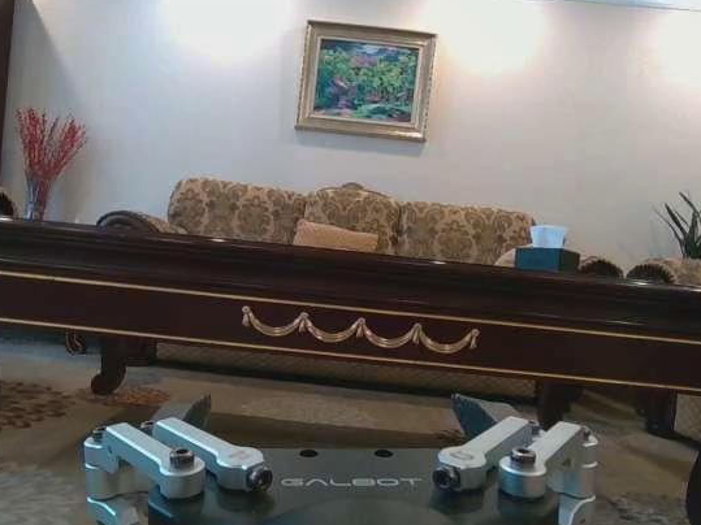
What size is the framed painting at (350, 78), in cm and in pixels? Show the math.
Physical size ≈ 77.4 cm
Edges: (302, 74), (429, 87)
Size in the image = √((429 − 302)² + (87 − 74)²) = 128 px
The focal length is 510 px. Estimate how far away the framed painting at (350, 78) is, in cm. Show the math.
Distance = focal length × physical size ÷ size in the image = 510 × 77.4 ÷ 128 = 308.4 cm
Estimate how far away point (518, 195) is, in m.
3.078
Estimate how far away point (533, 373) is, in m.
0.972
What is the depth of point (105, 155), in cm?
312.0
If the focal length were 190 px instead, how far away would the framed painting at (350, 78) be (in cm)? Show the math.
Distance = focal length × physical size ÷ size in the image = 190 × 77.4 ÷ 128 = 114.9 cm
